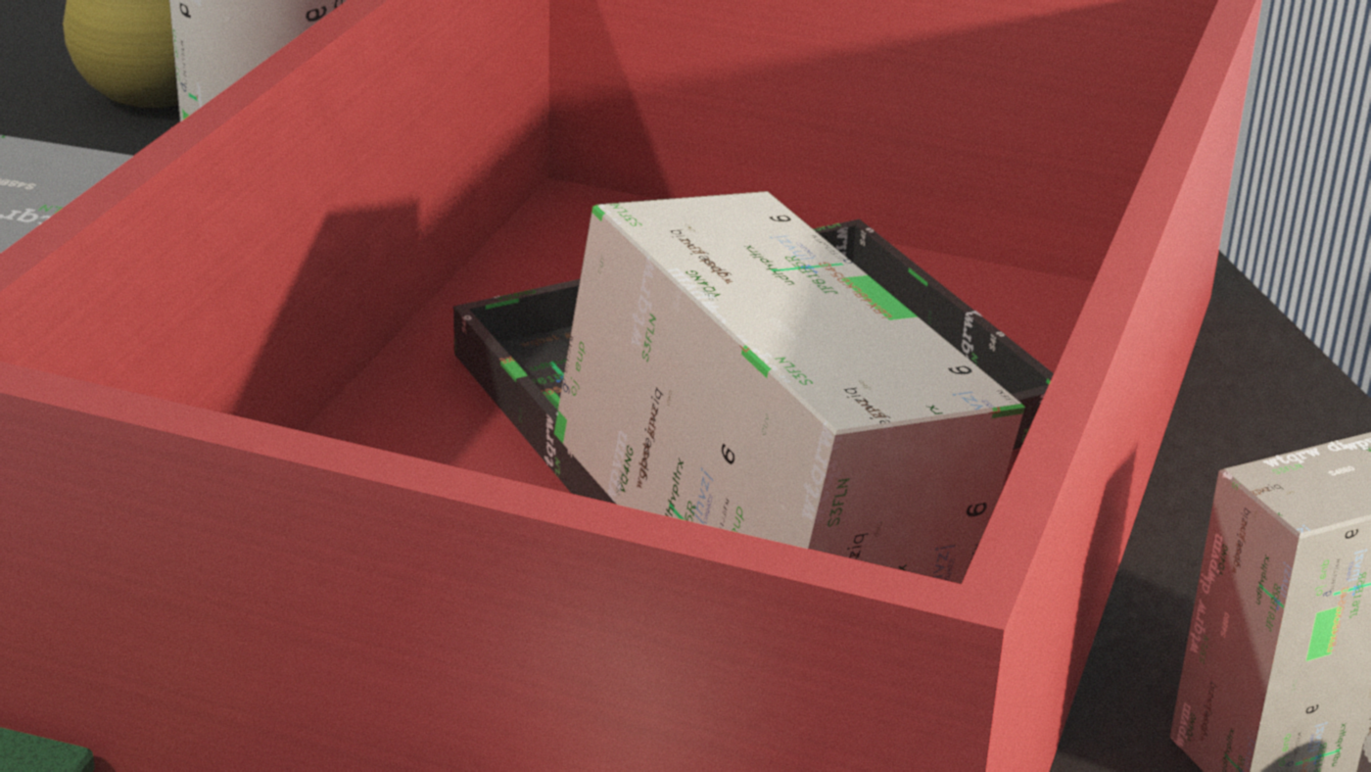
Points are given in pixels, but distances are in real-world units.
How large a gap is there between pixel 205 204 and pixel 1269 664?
30.2 centimetres

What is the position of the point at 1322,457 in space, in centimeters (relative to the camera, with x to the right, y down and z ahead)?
(15.6, 1.7, 55.2)

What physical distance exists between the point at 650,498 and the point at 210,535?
0.521 ft

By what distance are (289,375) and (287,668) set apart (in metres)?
0.195

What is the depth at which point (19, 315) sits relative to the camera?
0.538 meters

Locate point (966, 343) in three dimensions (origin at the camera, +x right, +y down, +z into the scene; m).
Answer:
(0.092, -0.014, 0.743)

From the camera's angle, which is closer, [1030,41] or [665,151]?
[1030,41]

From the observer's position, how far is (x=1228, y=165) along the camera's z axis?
29.55 inches

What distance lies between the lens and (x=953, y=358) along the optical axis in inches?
22.94

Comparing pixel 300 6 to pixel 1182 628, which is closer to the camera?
pixel 1182 628

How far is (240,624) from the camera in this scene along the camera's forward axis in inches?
19.64

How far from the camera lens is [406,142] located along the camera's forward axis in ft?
2.387

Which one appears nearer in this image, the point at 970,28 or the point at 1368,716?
the point at 1368,716

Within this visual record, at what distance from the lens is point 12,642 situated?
52.8cm

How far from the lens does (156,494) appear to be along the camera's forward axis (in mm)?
489

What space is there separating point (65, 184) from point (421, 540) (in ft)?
0.957

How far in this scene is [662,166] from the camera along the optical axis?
837 millimetres
